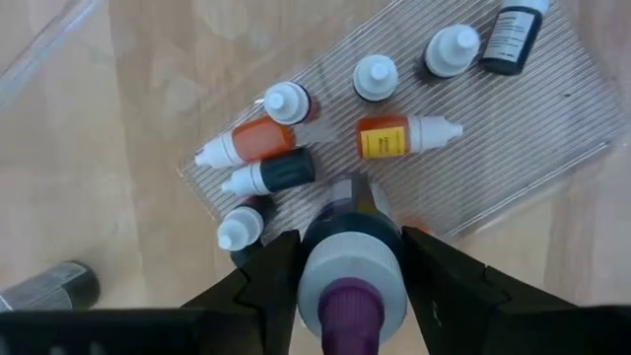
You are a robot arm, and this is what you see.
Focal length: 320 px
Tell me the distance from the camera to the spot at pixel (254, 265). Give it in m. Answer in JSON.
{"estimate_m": 0.076}
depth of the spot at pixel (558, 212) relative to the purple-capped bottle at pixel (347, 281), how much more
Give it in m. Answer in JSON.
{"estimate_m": 0.087}
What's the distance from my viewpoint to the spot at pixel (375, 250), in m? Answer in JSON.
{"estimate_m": 0.082}
